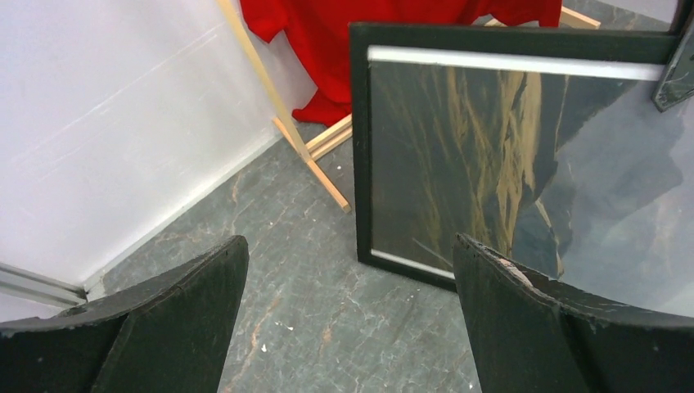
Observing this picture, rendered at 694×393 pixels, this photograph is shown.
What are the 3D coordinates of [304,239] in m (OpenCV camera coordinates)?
(-0.080, 0.070, 0.592)

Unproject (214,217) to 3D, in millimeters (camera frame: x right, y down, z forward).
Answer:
(-256, 37, 655)

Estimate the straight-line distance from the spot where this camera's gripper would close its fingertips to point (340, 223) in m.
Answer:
0.44

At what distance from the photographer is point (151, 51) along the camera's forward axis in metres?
0.51

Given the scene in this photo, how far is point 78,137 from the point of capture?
1.683 feet

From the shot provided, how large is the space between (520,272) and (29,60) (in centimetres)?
58.8

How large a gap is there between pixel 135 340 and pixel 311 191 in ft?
1.86

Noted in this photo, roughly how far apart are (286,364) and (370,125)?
1.151ft

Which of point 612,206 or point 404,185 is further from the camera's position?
point 404,185

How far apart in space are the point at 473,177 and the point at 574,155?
3.71 inches

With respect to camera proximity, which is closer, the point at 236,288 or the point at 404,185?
the point at 236,288

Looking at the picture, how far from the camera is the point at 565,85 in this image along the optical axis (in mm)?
293

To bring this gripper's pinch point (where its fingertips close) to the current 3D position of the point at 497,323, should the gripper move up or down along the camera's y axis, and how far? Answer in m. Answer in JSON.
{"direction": "down", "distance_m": 0.018}

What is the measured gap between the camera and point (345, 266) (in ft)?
1.81

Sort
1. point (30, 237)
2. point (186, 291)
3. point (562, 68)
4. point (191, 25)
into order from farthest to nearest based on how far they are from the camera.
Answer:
point (30, 237), point (191, 25), point (562, 68), point (186, 291)

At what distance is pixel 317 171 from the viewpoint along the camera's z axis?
0.63 m

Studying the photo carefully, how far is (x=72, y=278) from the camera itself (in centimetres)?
63.8

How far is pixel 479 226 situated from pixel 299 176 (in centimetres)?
36.1

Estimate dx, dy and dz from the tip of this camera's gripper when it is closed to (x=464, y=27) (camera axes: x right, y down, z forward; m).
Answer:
(0.099, -0.166, 0.156)

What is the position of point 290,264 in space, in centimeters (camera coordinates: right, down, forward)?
(-10.2, 10.8, 57.5)

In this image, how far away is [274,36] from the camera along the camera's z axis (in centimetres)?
61.0

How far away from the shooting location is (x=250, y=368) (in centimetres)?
50.6

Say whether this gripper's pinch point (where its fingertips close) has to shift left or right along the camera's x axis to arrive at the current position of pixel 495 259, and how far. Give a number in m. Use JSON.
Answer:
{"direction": "right", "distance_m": 0.046}

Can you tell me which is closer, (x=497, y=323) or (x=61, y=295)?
(x=497, y=323)

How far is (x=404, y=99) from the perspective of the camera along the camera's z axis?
36.4 cm

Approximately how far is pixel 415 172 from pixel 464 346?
0.24m

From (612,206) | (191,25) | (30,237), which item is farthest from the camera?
(30,237)
